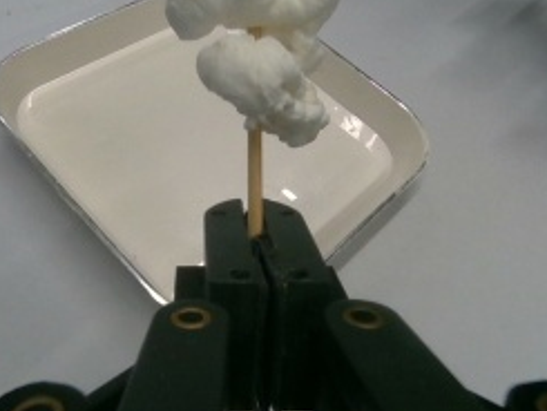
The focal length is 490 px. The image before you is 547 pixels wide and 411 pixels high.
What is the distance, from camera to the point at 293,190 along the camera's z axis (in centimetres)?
21.3

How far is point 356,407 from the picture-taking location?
0.063 metres

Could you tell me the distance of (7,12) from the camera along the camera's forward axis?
0.227 meters

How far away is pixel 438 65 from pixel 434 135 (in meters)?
0.058

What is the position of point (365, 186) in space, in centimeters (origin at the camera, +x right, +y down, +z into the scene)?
(4.0, -0.8, 22.6)

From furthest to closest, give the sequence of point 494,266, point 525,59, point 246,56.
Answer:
point 525,59
point 494,266
point 246,56

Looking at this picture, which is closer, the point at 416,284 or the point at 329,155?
the point at 416,284

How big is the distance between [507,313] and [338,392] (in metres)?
0.168

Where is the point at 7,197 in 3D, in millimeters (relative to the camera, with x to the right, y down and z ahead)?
(-102, -3, 174)

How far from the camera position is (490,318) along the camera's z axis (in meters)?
0.208

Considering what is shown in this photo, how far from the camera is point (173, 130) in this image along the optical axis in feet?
0.697

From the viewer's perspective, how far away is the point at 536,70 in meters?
0.318

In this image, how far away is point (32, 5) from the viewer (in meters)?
0.234

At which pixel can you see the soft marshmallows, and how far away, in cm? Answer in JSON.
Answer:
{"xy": [260, 45], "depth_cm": 9.4}

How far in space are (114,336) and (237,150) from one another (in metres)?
0.097

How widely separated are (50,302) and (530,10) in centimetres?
36.0

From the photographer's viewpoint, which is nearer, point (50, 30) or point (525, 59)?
point (50, 30)

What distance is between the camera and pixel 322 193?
217mm
